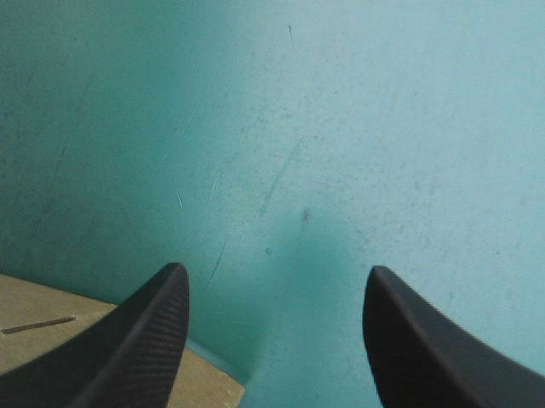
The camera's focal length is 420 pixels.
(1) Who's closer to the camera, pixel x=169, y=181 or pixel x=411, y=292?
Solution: Pixel x=411, y=292.
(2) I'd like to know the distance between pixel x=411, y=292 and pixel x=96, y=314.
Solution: 10.5 in.
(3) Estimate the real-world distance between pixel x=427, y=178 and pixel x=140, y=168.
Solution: 8.4 in.
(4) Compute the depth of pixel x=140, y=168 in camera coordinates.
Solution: 12.6 in.
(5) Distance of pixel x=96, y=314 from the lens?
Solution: 12.0 in.
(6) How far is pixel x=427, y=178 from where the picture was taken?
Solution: 11.9 in.
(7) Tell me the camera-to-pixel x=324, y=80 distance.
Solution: 12.4 in.
